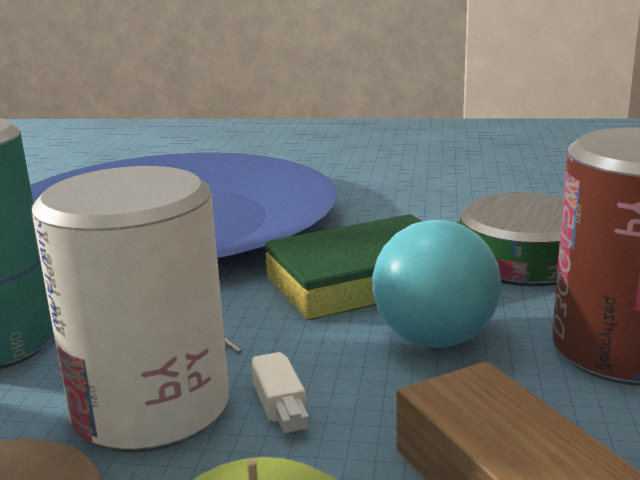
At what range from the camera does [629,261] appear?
1.163 feet

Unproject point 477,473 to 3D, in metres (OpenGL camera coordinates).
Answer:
(0.056, -0.083, -0.282)

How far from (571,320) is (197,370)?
0.183 metres

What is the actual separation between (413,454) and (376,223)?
0.221 metres

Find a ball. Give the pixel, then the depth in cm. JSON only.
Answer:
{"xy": [436, 283], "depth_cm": 38.2}

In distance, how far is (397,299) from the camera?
391mm

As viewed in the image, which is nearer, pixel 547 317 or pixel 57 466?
pixel 57 466

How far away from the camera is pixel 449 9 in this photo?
2.691 m

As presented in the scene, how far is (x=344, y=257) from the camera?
472 mm

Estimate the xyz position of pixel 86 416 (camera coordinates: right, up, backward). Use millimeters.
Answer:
(-100, -76, -340)

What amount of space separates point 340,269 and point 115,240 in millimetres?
177

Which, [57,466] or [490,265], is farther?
[490,265]

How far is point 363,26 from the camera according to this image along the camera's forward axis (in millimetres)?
2783

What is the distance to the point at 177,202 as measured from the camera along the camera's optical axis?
0.316 metres

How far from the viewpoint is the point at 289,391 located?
35.9 cm

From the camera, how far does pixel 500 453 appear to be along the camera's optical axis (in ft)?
0.936

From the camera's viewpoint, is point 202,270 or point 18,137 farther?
point 18,137

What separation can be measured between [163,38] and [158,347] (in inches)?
111.17

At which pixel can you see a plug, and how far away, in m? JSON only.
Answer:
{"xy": [280, 391], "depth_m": 0.360}
